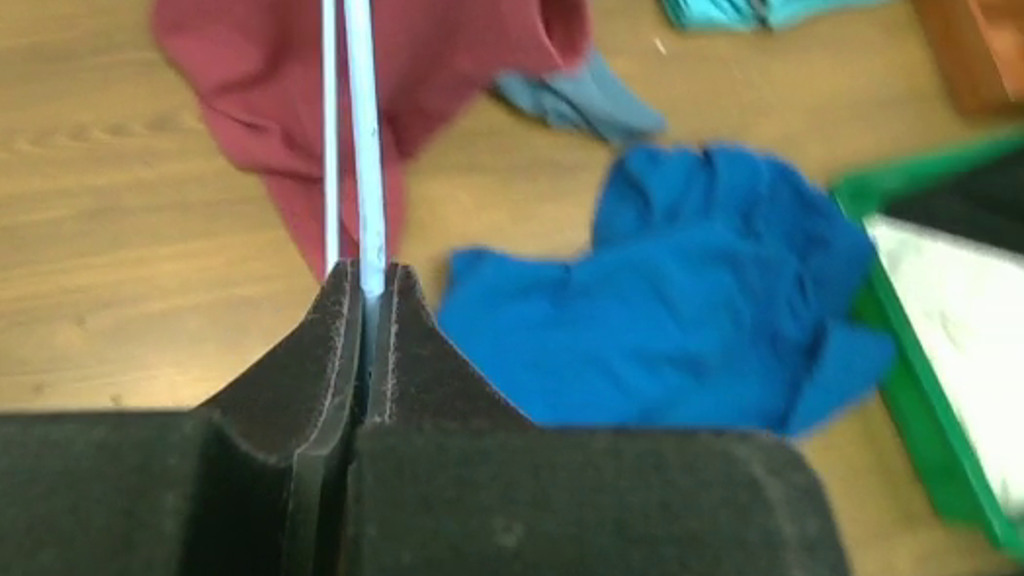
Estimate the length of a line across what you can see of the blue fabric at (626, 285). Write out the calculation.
Physical size ≈ 26.7 cm
Opposite edges: (449, 279), (855, 293)
Size in the image = √((855 - 449)² + (293 - 279)²) = 406 px
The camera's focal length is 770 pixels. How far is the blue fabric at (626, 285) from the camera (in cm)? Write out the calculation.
Distance from the camera = focal length × physical size / size in the image = 770 × 26.7 / 406 = 50.6 cm
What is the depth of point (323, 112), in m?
0.51
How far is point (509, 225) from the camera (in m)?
0.54
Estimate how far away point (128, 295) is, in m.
0.49
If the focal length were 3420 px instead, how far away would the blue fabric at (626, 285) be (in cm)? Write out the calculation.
Distance from the camera = focal length × physical size / size in the image = 3420 × 26.7 / 406 = 224.9 cm
